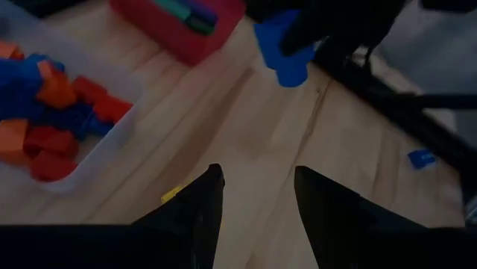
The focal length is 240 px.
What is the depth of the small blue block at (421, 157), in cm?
42.5
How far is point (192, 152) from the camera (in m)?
0.304
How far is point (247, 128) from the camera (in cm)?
35.1
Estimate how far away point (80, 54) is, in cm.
24.7
